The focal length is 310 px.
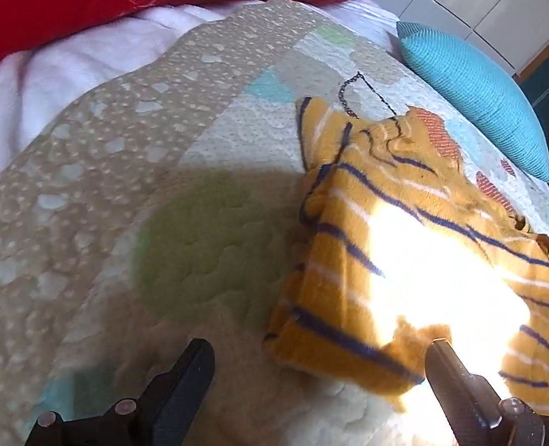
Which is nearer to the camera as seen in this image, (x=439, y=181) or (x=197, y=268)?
(x=197, y=268)

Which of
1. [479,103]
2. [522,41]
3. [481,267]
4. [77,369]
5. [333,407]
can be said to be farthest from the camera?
[522,41]

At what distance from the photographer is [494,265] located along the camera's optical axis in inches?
7.99

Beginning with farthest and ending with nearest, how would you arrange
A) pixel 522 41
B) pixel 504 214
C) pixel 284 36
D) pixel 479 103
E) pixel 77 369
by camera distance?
pixel 522 41 → pixel 479 103 → pixel 284 36 → pixel 504 214 → pixel 77 369

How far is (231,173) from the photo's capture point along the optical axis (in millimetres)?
184

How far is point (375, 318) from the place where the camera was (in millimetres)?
121

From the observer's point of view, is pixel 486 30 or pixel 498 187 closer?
pixel 498 187

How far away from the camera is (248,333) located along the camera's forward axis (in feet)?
0.436

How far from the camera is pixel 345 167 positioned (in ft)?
0.506

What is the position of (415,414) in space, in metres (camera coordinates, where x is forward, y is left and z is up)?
(0.133, -0.075, -0.105)

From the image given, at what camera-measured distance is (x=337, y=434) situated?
0.115m

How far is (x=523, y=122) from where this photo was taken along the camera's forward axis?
43.6 centimetres

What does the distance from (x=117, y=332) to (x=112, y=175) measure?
84 mm

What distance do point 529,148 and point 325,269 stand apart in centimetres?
61.4

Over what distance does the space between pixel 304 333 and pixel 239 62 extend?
9.74 inches

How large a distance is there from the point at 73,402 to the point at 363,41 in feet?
1.961

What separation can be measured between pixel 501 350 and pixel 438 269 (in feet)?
0.274

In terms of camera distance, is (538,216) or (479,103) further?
(479,103)

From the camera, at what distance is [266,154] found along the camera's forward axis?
0.207m

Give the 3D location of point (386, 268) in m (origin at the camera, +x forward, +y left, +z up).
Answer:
(0.140, -0.054, -0.022)

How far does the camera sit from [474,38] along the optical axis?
4.645 feet

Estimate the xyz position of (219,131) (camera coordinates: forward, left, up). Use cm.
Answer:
(20.0, 3.8, 6.1)

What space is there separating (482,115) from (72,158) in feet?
2.031
